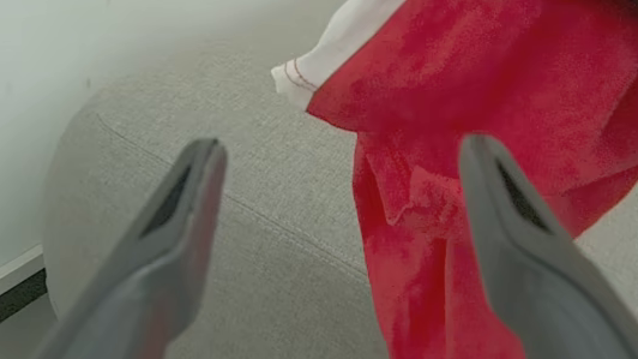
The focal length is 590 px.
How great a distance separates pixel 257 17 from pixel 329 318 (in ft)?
1.96

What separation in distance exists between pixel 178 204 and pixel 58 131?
626 mm

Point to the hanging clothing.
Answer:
(522,45)

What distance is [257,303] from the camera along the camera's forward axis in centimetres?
42.1

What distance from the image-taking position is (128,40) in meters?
0.68

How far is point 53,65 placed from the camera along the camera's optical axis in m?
0.61

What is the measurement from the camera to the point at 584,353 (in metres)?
0.07

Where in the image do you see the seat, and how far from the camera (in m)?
[270,250], 0.418 m

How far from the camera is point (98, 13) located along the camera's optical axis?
627 millimetres

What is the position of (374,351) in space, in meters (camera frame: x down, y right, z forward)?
(0.108, 0.036, 0.387)

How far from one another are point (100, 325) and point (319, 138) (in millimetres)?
394

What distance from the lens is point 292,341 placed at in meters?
0.41

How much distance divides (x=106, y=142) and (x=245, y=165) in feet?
0.41

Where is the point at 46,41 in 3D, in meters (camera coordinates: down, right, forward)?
(-0.141, -0.277, 0.587)

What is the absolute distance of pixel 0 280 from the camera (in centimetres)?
67.4

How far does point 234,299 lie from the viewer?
0.43 metres
